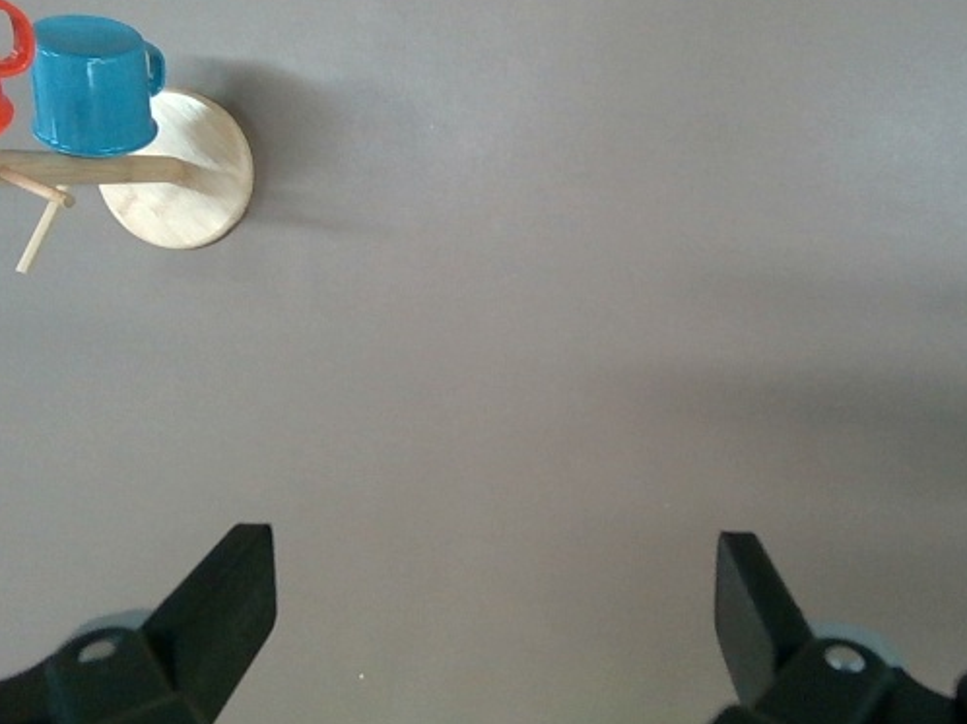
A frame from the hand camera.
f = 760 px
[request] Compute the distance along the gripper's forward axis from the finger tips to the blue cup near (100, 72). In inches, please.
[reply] 12.4 inches
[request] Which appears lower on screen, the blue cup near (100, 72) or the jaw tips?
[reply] the jaw tips
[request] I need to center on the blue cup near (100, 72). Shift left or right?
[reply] left
